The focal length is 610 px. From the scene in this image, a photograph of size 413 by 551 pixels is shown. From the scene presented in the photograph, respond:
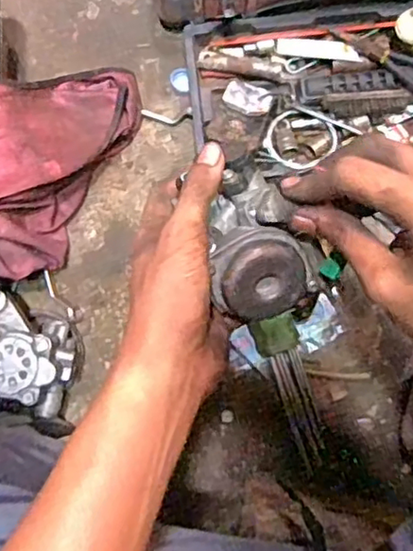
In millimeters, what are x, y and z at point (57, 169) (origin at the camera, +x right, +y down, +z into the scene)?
(-160, -115, 648)

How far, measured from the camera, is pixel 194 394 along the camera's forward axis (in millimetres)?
348

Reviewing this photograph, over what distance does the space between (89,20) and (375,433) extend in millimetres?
630

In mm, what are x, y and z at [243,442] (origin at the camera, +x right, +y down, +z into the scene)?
(43, 185, 753)

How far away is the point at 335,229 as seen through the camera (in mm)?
325

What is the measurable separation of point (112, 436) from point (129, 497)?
0.094 feet

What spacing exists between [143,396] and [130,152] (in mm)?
501

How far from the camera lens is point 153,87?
0.78 meters

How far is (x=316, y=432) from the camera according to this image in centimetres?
75.3

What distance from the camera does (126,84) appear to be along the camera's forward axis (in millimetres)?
743

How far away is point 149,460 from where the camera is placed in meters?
0.33

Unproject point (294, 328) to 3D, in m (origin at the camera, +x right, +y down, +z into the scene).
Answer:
(0.104, 0.058, 0.750)

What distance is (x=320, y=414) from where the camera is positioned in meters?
0.76

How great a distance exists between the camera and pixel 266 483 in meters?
0.75

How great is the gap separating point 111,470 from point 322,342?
480 mm

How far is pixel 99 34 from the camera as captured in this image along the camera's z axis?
0.78 meters

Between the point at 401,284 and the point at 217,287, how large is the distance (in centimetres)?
10.3
